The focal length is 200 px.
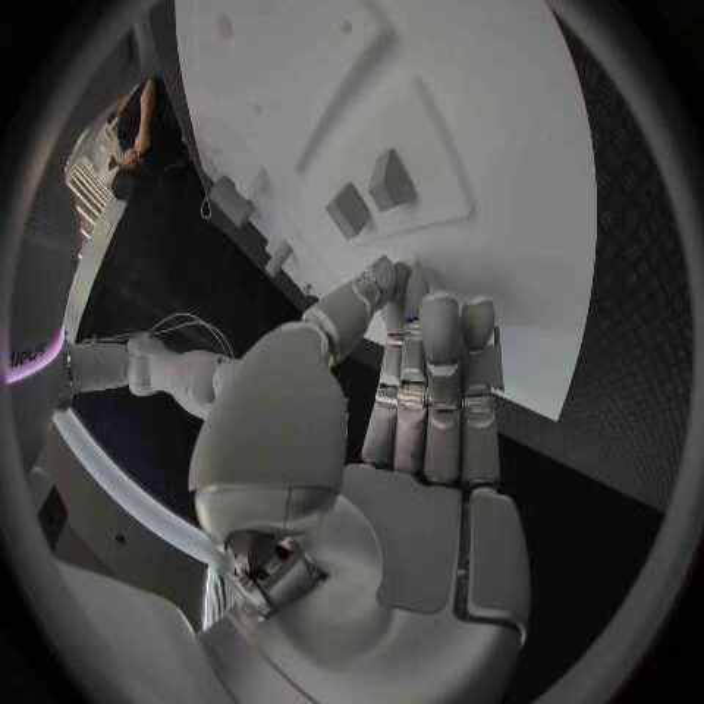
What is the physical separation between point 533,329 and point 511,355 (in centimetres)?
3.4

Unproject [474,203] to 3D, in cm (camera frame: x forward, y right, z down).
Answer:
(7.2, 5.4, -5.4)

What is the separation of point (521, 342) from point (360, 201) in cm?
12.7

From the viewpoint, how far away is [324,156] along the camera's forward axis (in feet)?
0.325

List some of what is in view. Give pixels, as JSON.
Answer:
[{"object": "board", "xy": [486, 148]}]

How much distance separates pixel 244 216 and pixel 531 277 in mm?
308

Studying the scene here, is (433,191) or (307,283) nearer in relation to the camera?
(433,191)

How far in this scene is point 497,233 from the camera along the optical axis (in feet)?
0.243

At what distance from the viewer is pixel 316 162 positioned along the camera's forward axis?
0.107m

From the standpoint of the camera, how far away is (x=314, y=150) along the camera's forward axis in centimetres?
10.0

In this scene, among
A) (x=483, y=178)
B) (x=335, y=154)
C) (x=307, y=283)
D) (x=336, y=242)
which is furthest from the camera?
(x=307, y=283)

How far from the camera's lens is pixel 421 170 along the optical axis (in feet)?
0.233

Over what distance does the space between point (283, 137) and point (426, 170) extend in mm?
103

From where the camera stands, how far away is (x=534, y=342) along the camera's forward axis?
3.89 inches

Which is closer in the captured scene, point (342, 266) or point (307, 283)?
point (342, 266)

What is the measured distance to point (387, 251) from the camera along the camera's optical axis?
0.141 m

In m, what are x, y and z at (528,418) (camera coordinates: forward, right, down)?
(0.166, 0.190, 0.058)

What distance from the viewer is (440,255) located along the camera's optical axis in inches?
4.37
